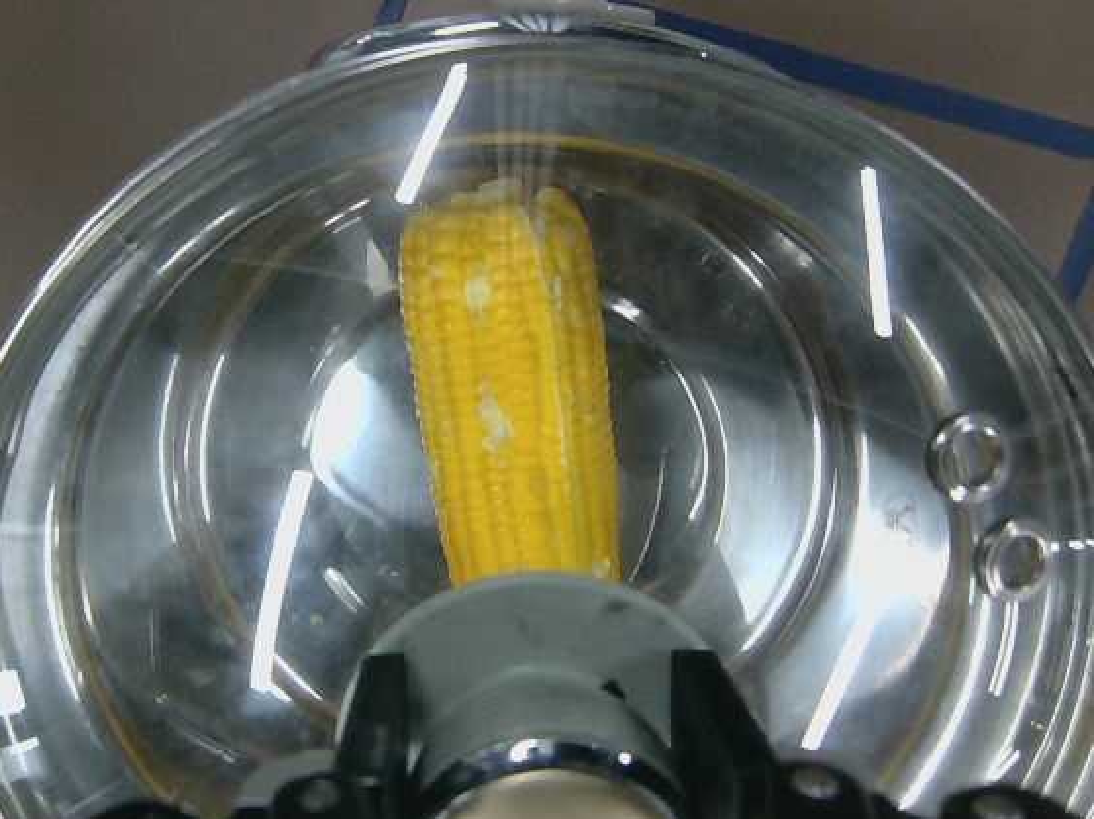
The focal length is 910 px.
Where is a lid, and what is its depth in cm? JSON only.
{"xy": [761, 396], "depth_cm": 26.0}
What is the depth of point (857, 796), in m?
0.108
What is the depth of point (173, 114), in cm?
30.4
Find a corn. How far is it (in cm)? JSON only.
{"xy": [506, 396], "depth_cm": 22.5}
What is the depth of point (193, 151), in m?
0.176
